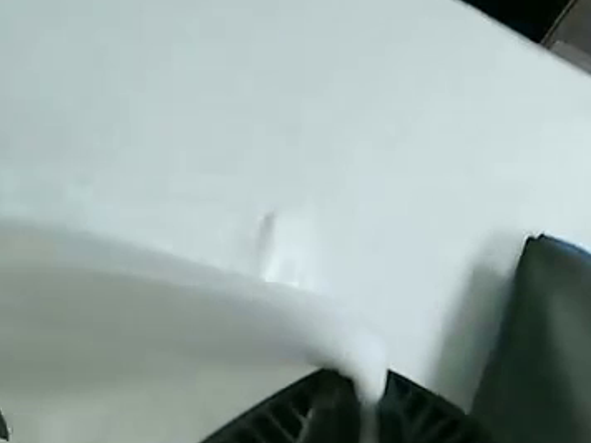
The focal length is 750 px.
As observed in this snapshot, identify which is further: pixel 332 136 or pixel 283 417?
pixel 332 136

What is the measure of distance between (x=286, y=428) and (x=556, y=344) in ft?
0.71

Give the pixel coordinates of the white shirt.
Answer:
[72,384]

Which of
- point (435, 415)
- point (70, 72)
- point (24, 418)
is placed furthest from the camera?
point (70, 72)

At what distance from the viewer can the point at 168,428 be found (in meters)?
0.28

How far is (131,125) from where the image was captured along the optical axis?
0.36 meters

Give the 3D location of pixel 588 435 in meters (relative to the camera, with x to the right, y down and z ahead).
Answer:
(0.114, 0.084, 0.277)

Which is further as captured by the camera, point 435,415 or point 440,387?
point 440,387

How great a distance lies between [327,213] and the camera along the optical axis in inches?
14.05

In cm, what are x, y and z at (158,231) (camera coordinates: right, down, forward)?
(-5.9, 0.5, 34.0)

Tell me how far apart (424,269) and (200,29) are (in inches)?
6.39

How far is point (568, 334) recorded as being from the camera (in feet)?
1.00

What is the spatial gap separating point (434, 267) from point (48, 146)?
0.18m

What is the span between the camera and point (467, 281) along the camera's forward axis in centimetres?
35.2

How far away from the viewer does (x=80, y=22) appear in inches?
14.94

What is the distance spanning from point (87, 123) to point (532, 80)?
232mm

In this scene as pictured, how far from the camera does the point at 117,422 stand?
29.0cm

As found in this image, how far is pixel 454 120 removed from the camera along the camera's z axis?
1.286 ft
